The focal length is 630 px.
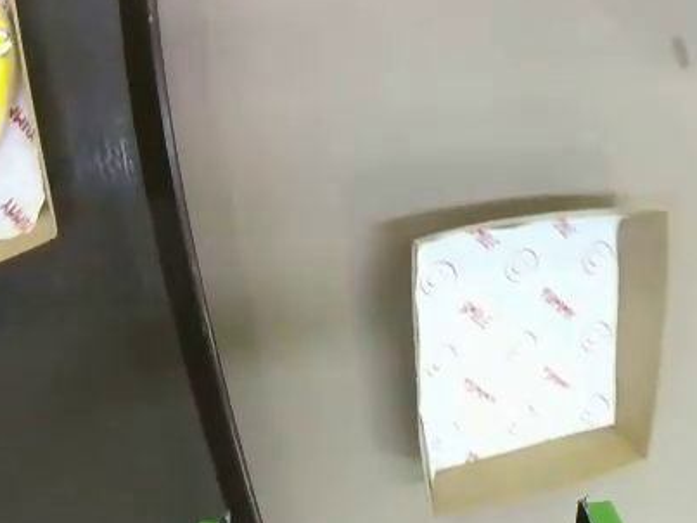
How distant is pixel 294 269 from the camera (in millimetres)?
281

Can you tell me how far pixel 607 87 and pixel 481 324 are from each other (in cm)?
13.5

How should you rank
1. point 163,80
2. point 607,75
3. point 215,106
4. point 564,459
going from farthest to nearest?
point 564,459 → point 607,75 → point 215,106 → point 163,80

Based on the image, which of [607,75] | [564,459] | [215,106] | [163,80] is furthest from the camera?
[564,459]

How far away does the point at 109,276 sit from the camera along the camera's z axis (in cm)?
26.2

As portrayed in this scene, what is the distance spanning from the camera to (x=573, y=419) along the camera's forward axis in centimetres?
33.0

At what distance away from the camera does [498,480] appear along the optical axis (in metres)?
0.312

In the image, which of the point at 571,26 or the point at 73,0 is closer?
the point at 73,0

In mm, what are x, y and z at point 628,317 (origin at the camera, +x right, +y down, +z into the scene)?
(150, 28, 312)

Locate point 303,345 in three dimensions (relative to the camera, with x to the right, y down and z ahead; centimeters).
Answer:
(-2.1, 3.9, 29.0)

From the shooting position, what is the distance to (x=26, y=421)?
270 mm

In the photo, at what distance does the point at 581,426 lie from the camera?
33.2 centimetres

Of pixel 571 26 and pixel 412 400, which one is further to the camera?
pixel 412 400

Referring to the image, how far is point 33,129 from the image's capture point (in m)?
0.233

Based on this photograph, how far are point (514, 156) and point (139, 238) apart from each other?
0.174 m

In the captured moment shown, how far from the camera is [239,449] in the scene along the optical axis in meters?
0.285

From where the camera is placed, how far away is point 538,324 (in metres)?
0.310

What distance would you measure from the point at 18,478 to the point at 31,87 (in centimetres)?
18.9

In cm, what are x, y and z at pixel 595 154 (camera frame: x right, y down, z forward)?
(12.2, -5.5, 29.3)

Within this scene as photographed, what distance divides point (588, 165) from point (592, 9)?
0.079 meters

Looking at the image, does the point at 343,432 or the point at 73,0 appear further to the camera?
the point at 343,432

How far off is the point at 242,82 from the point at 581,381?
0.768ft

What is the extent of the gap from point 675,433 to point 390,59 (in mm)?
285
